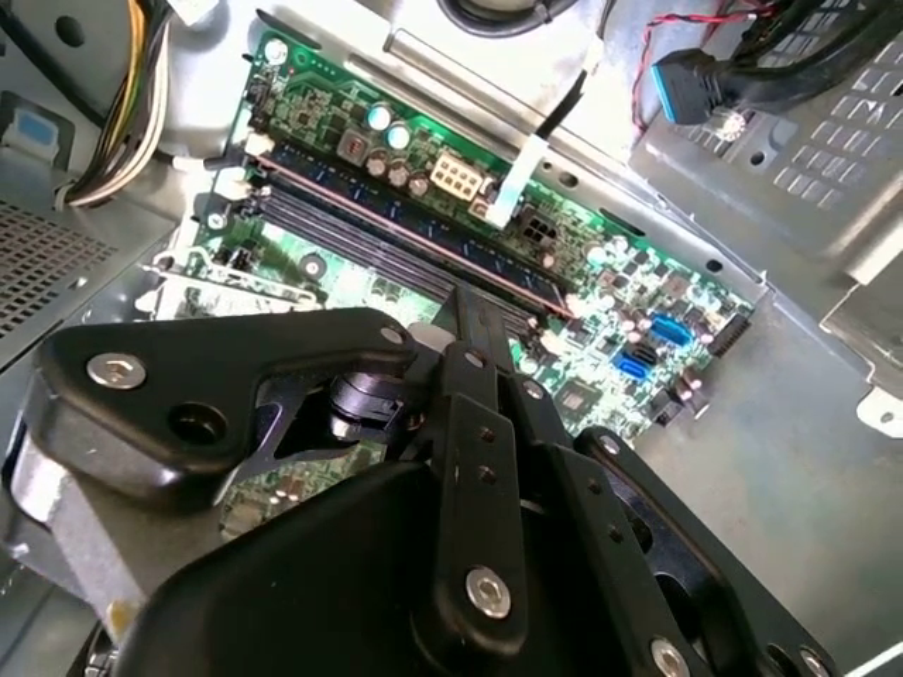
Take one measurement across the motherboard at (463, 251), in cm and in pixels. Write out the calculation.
True size: about 23.7 cm
Opposite edges: (233, 171), (730, 345)
Size in the image = sqrt((730 - 233)^2 + (345 - 171)^2) = 527 px
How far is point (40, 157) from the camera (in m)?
0.229
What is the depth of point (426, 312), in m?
0.262
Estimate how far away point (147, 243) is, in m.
0.221
